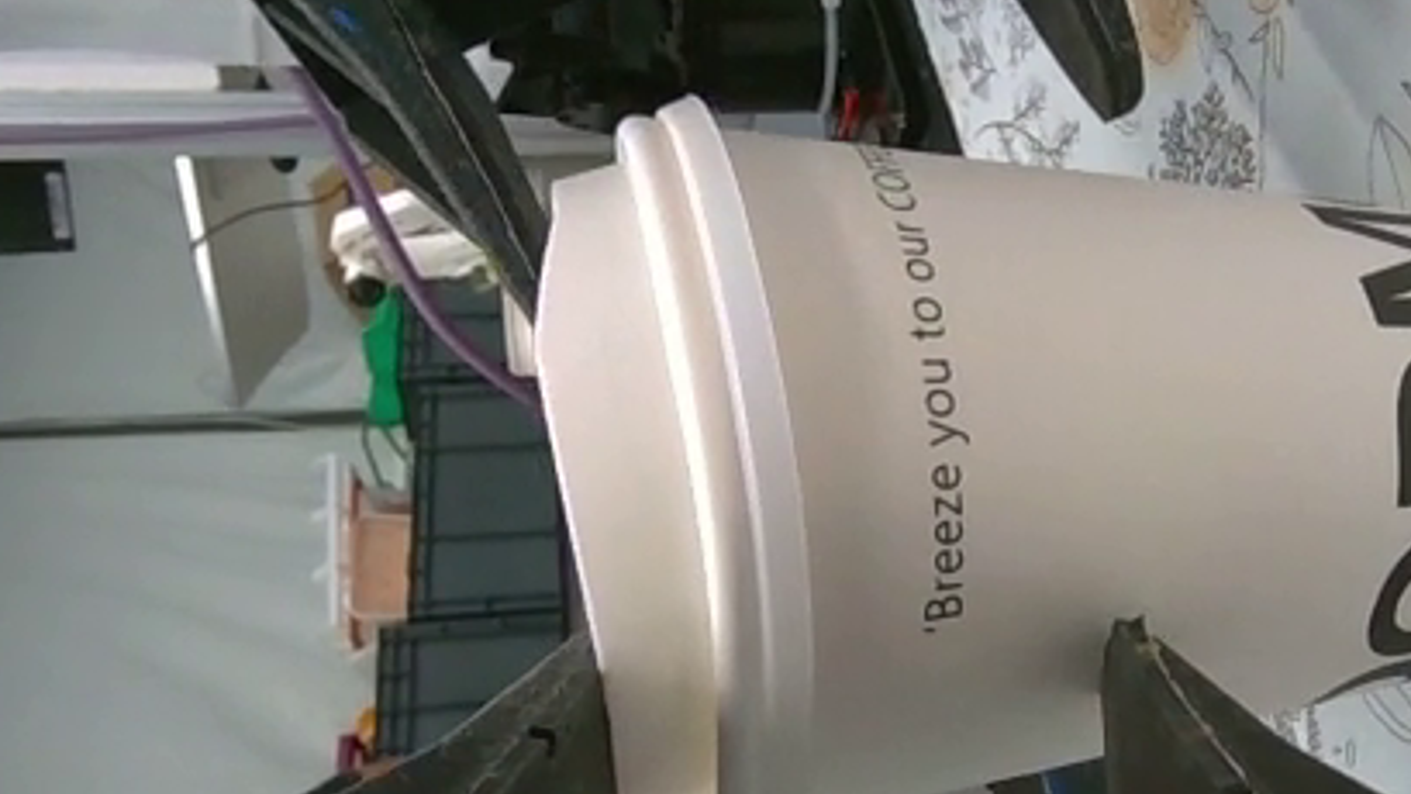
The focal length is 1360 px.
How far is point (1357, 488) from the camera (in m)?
0.15
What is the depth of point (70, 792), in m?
2.64
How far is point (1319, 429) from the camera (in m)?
0.15
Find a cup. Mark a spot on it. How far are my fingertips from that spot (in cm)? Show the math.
Where the fingertips would meet: at (875, 663), depth ≈ 14.9 cm
Cup: at (1060, 478), depth ≈ 13.9 cm
Forward = object depth − fingertip depth = 13.9 − 14.9 = -1.0 cm
Right of the fingertips ≈ 1.9 cm
Down from the fingertips ≈ -2.0 cm
Distance = √(forward² + right² + down²) = √((-1.0)² + 1.9² + (-2.0)²) = 2.9 cm
